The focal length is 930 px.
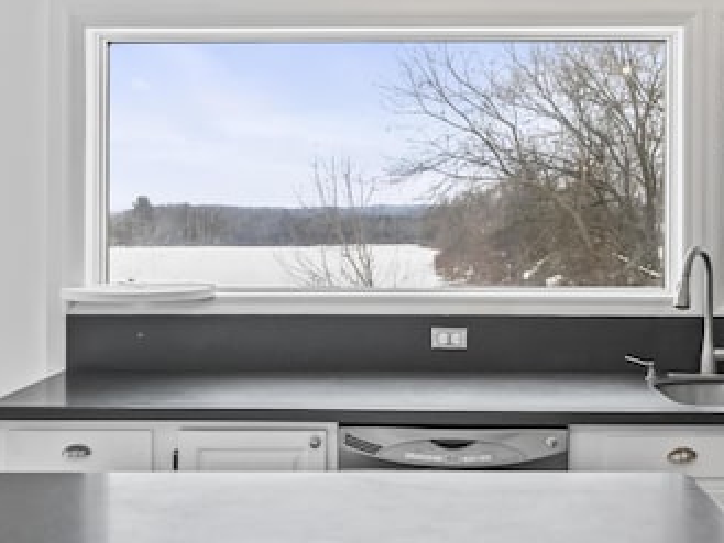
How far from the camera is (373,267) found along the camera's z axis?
3.46 m

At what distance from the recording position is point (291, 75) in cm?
346

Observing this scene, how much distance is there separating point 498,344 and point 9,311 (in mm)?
1705

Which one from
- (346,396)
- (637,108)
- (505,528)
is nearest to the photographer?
(505,528)

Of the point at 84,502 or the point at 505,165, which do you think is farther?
the point at 505,165

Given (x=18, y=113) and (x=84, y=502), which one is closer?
(x=84, y=502)

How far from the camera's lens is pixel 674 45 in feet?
10.5

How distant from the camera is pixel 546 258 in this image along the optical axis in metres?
3.38

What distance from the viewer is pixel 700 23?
10.2 ft

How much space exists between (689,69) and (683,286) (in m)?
0.77

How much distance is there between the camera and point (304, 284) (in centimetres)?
347

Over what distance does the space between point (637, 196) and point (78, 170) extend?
78.5 inches

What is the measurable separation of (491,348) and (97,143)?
1600 mm

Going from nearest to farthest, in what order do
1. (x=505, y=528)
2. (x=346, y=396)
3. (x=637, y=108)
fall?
(x=505, y=528) < (x=346, y=396) < (x=637, y=108)

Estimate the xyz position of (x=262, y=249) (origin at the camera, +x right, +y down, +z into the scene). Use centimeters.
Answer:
(-37, -8, 350)

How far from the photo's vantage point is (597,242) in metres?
3.36

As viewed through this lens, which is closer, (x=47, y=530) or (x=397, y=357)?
(x=47, y=530)

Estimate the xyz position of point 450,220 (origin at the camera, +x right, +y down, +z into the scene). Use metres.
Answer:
(0.33, -0.19, 3.43)

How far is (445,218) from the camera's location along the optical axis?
3.43m

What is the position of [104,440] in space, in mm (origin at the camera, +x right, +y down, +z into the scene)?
(-730, 480, 2736)

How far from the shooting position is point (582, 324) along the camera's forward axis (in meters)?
3.21

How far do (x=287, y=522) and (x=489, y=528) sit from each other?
1.05 feet

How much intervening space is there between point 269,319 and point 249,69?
37.1 inches
